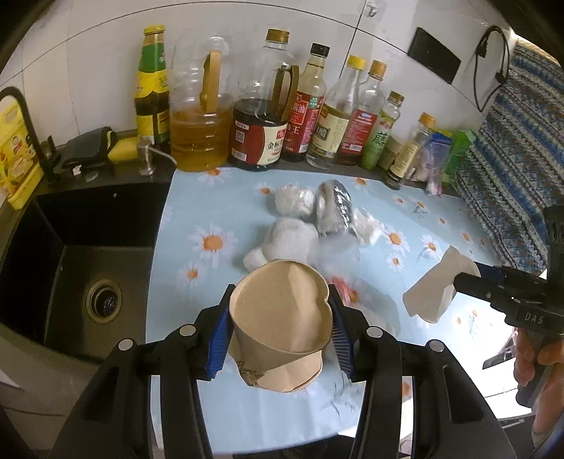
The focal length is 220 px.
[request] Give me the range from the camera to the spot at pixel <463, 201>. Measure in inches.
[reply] 22.6 inches or so.
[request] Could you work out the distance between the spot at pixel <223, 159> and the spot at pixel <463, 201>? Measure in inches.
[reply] Just about 30.5 inches.
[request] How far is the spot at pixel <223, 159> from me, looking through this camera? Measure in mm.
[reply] Somewhere near 380 millimetres.
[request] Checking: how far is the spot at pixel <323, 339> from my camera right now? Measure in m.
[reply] About 0.089 metres from the camera.
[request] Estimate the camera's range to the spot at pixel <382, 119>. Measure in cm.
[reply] Roughly 39.4 centimetres from the viewpoint.
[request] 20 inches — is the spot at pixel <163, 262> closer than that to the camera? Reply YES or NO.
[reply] YES
